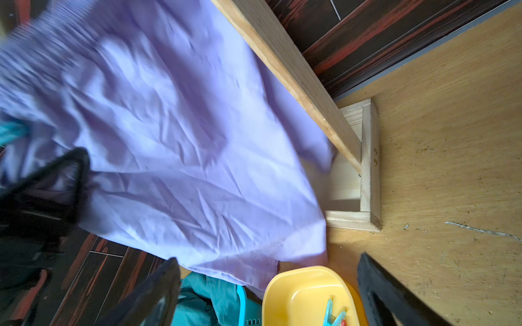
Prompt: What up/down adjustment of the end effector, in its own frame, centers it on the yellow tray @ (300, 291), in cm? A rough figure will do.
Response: Move 27 centimetres down.

